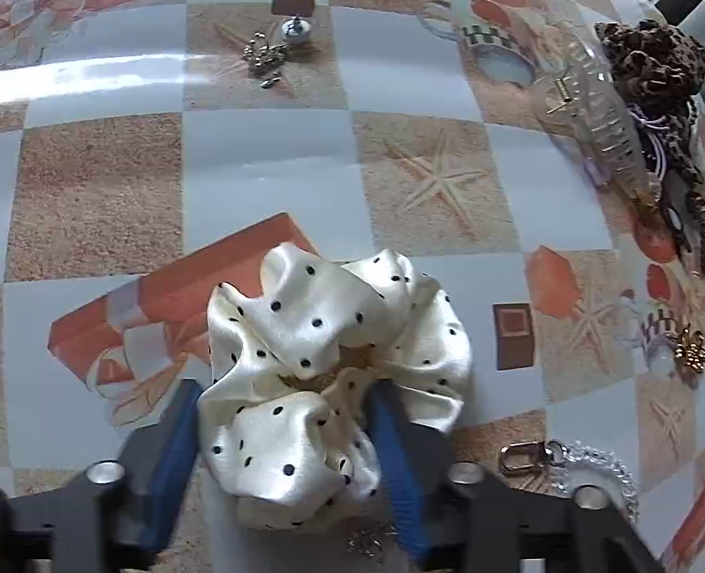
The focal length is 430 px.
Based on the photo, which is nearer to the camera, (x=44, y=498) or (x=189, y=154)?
(x=44, y=498)

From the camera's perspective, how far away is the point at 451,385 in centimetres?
12.2

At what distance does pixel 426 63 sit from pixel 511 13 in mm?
92

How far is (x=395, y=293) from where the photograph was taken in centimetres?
12.0

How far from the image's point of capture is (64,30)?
138 millimetres

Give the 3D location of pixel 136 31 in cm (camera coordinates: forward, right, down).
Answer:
(14.8, -8.9, -11.2)

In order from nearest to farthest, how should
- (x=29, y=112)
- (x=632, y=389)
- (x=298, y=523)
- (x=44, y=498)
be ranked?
1. (x=44, y=498)
2. (x=298, y=523)
3. (x=29, y=112)
4. (x=632, y=389)

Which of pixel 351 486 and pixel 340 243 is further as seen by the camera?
pixel 340 243

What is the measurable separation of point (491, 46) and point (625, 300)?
5.83 inches

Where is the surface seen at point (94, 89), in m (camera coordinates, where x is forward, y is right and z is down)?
(0.138, -0.100, -0.080)

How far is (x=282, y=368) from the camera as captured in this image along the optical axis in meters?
0.101

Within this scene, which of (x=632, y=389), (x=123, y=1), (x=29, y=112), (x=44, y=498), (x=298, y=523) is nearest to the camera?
(x=44, y=498)

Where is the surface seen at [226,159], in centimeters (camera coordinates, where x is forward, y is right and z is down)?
(14.7, -4.5, -4.6)

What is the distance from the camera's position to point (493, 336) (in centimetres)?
16.1

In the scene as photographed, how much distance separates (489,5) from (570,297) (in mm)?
171

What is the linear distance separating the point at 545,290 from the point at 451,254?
4.8 centimetres

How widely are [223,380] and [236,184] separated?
75mm

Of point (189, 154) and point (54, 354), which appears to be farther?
point (189, 154)

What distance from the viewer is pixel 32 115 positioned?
128 mm

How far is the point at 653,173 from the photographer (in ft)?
0.668

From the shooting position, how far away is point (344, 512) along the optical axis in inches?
4.02

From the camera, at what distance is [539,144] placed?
0.195m

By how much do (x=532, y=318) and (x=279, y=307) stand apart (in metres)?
0.113
